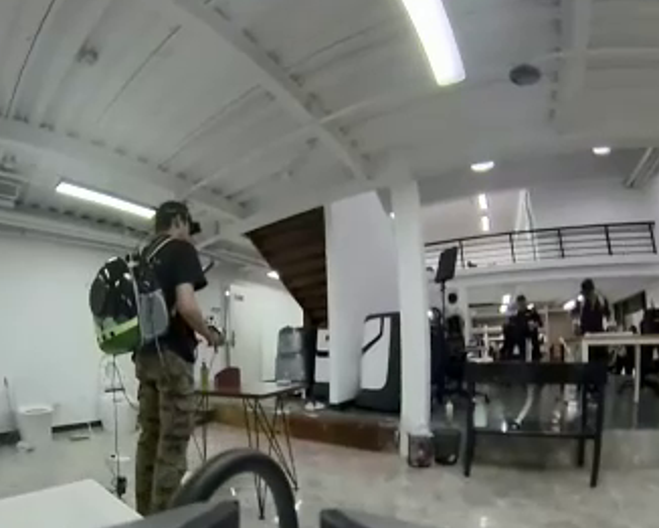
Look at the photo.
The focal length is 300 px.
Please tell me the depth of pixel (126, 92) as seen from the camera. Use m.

The camera is 2.000 m from pixel (126, 92).

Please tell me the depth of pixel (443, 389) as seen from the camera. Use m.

The camera is 3.360 m from pixel (443, 389).

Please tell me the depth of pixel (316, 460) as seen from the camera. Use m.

The camera is 2.259 m from pixel (316, 460).

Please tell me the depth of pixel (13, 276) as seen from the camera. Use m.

The camera is 2.543 m from pixel (13, 276).

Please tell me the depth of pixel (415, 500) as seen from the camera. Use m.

The camera is 1.537 m from pixel (415, 500).

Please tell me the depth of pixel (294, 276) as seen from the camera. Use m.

The camera is 4.802 m from pixel (294, 276).

